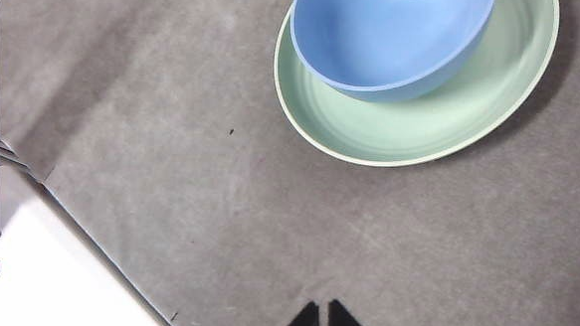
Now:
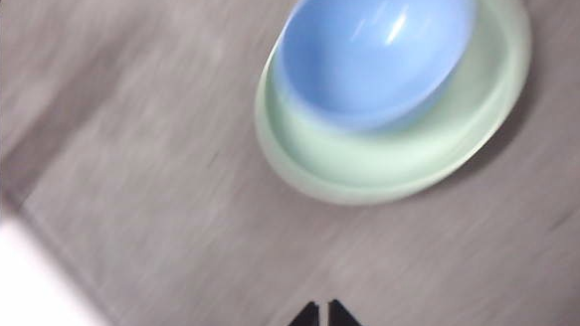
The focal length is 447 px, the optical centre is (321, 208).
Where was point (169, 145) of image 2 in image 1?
[187, 118]
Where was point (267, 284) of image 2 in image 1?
[293, 255]
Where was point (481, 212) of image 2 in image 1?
[515, 173]
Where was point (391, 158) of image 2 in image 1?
[418, 121]
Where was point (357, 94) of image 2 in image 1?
[380, 56]
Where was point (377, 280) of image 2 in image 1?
[407, 248]
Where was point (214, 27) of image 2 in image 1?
out of view
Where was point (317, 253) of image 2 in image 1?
[344, 223]
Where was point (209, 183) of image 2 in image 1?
[229, 155]
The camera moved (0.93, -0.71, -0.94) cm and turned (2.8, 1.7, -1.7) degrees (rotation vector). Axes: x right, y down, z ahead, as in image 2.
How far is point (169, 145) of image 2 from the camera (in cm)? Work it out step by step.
In image 1: (187, 118)
Lens distortion: small
With the camera's turn undone = (187, 118) rotated by (-2.8, -1.7, 1.7) degrees = (176, 136)
Shift in y = 136 - 145 = -9 px, too small to triangulate
Estimated depth ~ 41.8 cm
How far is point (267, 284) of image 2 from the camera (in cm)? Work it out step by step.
In image 1: (293, 255)
Lens distortion: small
With the camera's turn undone = (293, 255) rotated by (-2.8, -1.7, 1.7) degrees = (278, 276)
Shift in x = 278 - 267 = 11 px
Pixels from centre = 278 - 321 = -43 px
Depth = (focal length * move right - pixels from centre * move ahead) / shift = (447 * 0.93 - (-43) * (-0.94)) / 11 = (415.71 - 40.42) / 11 = 375.29 / 11 = 34.1 cm
